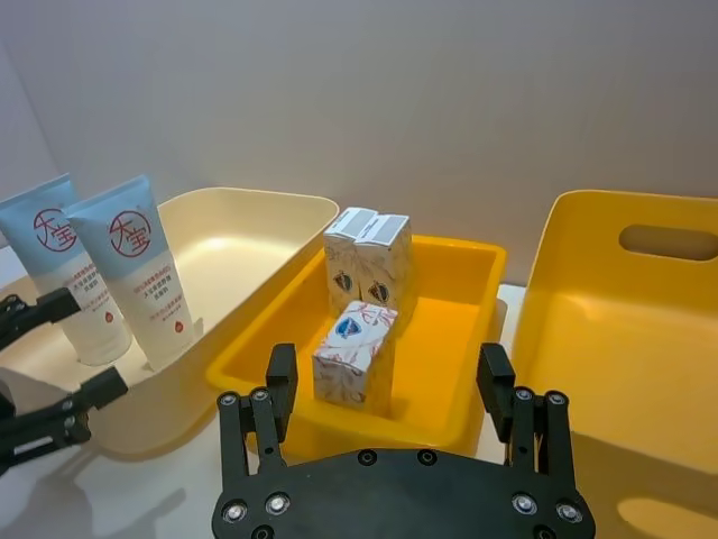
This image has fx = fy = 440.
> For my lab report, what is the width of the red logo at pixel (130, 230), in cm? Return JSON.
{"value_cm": 3.5}
